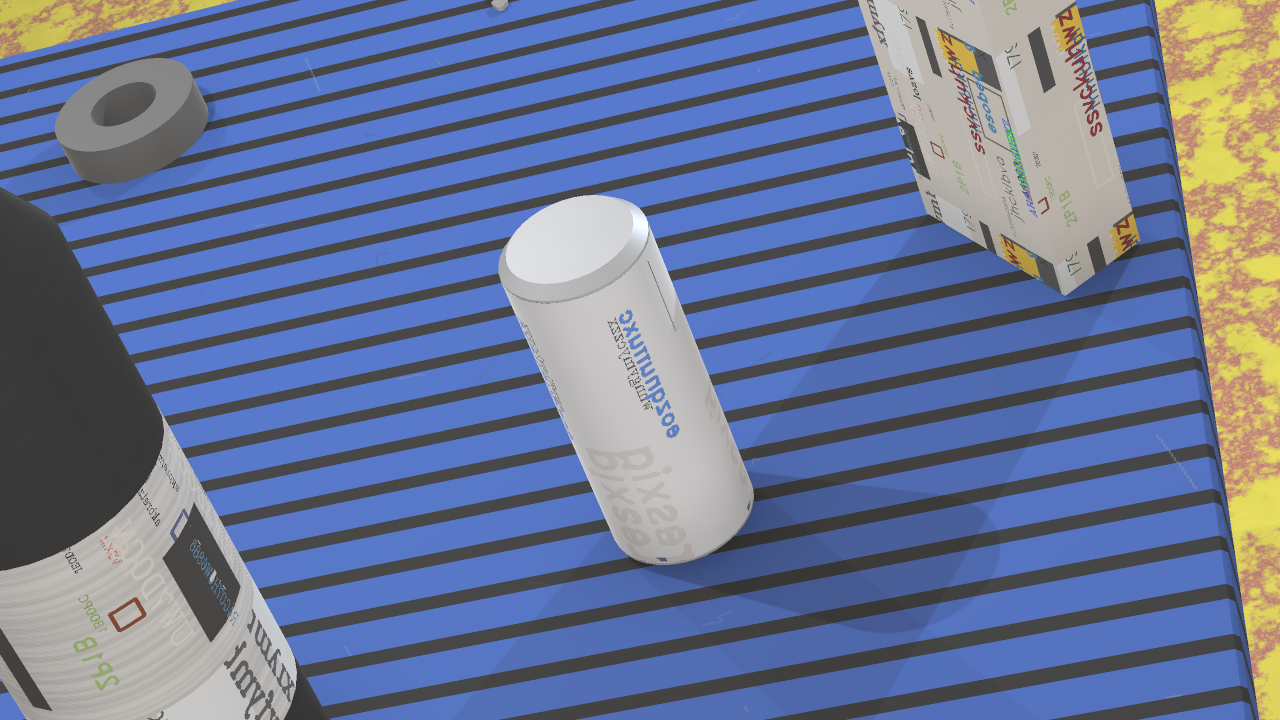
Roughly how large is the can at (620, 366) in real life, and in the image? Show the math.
Physical size ≈ 13.9 cm
Endpoints: (555, 203), (697, 558)
Apparent size = √((697 - 555)² + (558 - 203)²) = 382 px
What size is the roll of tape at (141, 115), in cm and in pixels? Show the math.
Physical size ≈ 6.6 cm
Endpoints: (66, 153), (197, 88)
Apparent size = √((197 - 66)² + (153 - 88)²) = 146 px
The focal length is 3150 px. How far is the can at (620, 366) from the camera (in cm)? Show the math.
Depth = focal length · physical size / apparent size = 3150 · 13.9 / 382 = 114.6 cm
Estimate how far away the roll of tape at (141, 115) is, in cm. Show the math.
Depth = focal length · physical size / apparent size = 3150 · 6.6 / 146 = 142.4 cm
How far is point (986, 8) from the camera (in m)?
1.081
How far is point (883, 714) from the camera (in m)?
1.035
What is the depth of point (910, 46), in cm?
114.5
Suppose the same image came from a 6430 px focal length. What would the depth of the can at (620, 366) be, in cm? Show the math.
Depth = focal length · physical size / apparent size = 6430 · 13.9 / 382 = 234.0 cm
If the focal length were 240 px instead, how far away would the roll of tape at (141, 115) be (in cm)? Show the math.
Depth = focal length · physical size / apparent size = 240 · 6.6 / 146 = 10.8 cm
